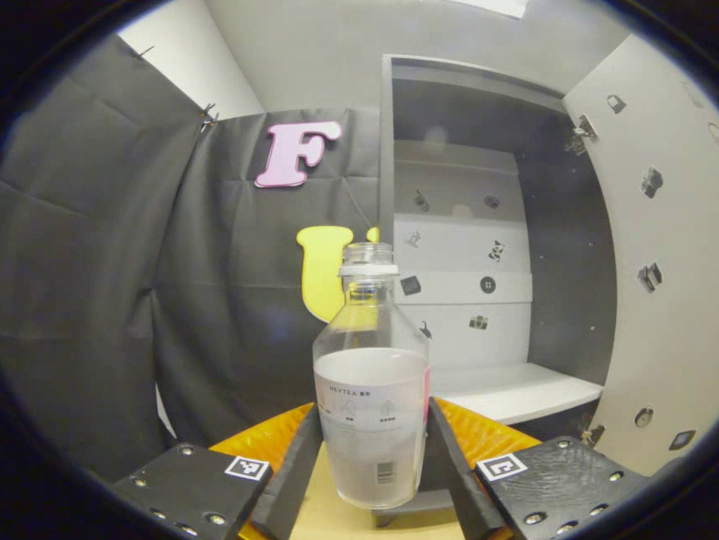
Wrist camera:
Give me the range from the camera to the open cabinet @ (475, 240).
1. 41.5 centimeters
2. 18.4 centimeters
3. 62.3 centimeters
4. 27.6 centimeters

3

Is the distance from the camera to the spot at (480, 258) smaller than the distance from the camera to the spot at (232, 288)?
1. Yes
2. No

1

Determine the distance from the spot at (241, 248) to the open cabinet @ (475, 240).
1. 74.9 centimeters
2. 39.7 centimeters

1

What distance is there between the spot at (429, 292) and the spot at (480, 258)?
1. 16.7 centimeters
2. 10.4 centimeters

1

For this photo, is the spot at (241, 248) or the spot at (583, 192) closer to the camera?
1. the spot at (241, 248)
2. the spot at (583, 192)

2

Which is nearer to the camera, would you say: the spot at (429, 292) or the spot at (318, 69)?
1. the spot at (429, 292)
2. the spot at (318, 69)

1

